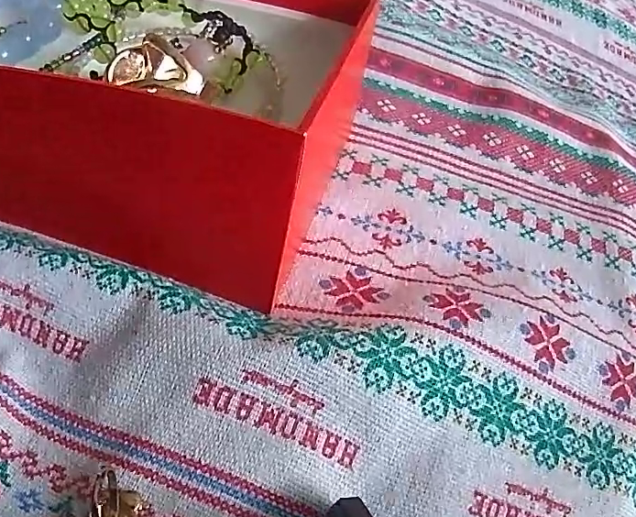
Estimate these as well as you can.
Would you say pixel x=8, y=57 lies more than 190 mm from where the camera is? no
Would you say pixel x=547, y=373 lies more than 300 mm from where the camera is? no
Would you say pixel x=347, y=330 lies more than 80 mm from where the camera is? yes
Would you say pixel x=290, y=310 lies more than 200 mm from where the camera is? no
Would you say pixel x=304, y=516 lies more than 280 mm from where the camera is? no
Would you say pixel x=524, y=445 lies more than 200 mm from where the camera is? no
